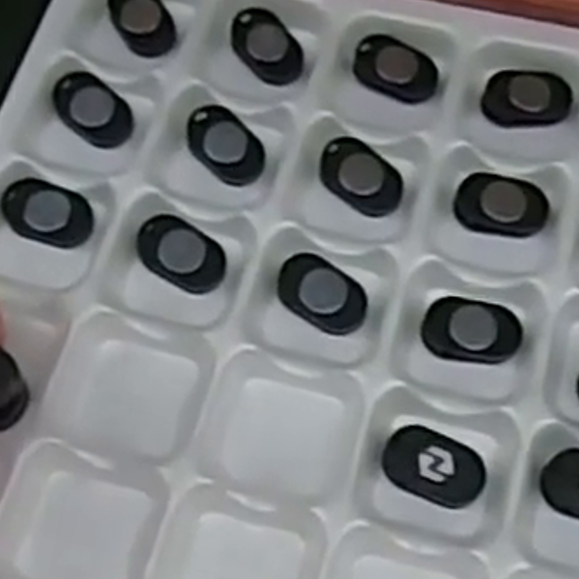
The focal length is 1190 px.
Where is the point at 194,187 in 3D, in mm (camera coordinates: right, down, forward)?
(-31, -33, 386)

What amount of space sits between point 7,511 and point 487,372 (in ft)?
0.468

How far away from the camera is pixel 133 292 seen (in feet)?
1.199

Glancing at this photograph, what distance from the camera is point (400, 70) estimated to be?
1.291ft

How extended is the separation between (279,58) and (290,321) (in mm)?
93

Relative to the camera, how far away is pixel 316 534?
32.5cm

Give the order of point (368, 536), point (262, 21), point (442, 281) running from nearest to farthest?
point (368, 536), point (442, 281), point (262, 21)

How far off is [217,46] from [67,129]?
2.28 inches

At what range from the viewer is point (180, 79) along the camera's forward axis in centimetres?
38.6

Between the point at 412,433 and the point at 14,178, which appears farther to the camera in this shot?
the point at 14,178

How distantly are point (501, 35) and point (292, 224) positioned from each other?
98 mm

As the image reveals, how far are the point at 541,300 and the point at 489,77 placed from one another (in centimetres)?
8.2

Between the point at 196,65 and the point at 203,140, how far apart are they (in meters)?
0.028

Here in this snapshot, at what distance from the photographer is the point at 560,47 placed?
0.389 m

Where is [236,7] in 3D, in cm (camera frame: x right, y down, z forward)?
(-1.8, -9.5, 40.2)

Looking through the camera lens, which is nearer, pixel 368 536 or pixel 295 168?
pixel 368 536

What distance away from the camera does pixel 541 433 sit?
0.333 metres

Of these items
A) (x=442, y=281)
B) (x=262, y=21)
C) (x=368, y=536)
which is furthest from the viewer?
(x=262, y=21)

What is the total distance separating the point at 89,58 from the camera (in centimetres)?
39.5

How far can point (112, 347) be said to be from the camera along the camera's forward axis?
1.181 ft

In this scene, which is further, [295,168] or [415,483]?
[295,168]

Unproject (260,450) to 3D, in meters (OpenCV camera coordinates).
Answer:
(-0.008, 0.047, 0.346)

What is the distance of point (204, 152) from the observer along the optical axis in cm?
38.1
